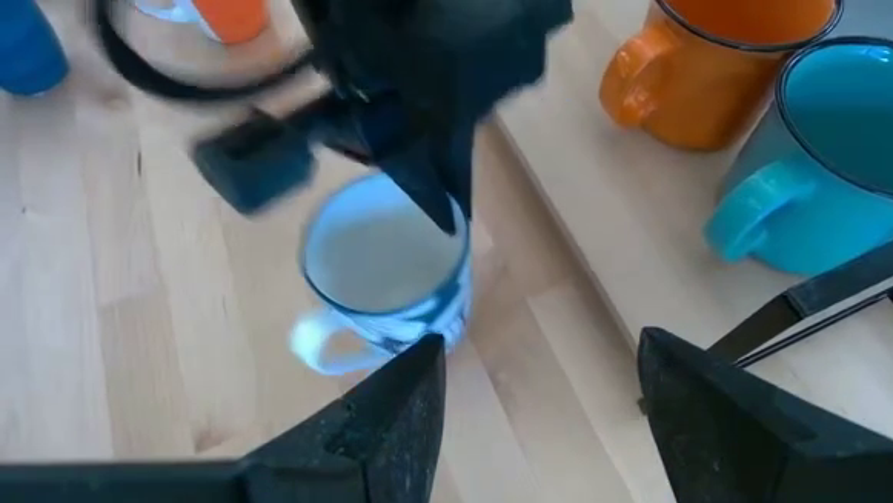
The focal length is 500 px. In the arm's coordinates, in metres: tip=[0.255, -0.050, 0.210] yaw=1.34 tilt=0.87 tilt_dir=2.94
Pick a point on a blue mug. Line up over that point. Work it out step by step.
Blue mug: at (858, 162)
Where the gripper would land: (519, 488)
Gap right in the picture ≈ 0.215 m
Gap up in the picture ≈ 0.178 m
Picture right, in the arm's axes = (cos(yaw), sin(yaw)) = (cos(1.34), sin(1.34)) = (0.229, 0.973)
Picture up, in the arm's axes = (-sin(yaw), cos(yaw)) = (-0.973, 0.229)
Move = gap right × picture right + gap up × picture up = 0.215 × (0.229, 0.973) + 0.178 × (-0.973, 0.229) = (-0.124, 0.250) m
Target = tip + move = (0.255, -0.050) + (-0.124, 0.250) = (0.131, 0.200) m
Distance to move = √((-0.124)² + 0.250²) = 0.279 m
Lined up before the move (within 0.02 m)? 0.279 ≥ 0.02, so no
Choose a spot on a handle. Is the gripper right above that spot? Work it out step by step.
Handle: at (634, 74)
Where the gripper would land: (519, 488)
Gap right in the picture ≈ 0.073 m
Gap up in the picture ≈ 0.221 m
Picture right, in the arm's axes = (cos(yaw), sin(yaw)) = (cos(1.34), sin(1.34)) = (0.229, 0.973)
Picture up, in the arm's axes = (-sin(yaw), cos(yaw)) = (-0.973, 0.229)
Move = gap right × picture right + gap up × picture up = 0.073 × (0.229, 0.973) + 0.221 × (-0.973, 0.229) = (-0.198, 0.122) m
Target = tip + move = (0.255, -0.050) + (-0.198, 0.122) = (0.057, 0.072) m
Distance to move = √((-0.198)² + 0.122²) = 0.233 m
Lined up (within 0.02 m)? 0.233 ≥ 0.02, so no
